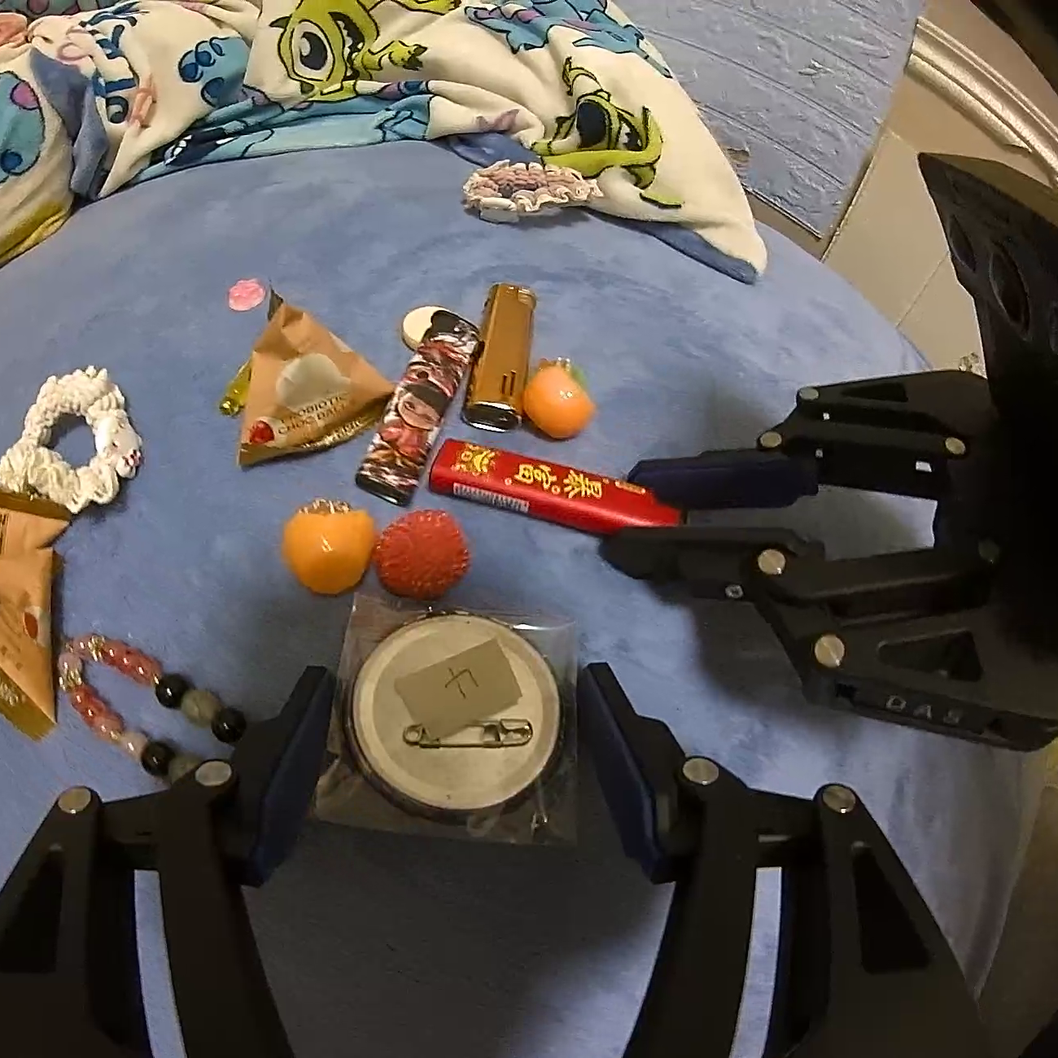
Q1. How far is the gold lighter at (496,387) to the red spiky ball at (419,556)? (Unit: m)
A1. around 0.070 metres

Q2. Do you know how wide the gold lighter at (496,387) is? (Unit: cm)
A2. around 1.8 centimetres

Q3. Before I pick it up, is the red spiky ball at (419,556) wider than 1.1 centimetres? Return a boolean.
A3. true

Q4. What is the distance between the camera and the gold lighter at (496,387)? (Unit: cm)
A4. around 16.4 centimetres

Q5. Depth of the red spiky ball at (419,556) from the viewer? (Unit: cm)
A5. around 12.8 centimetres

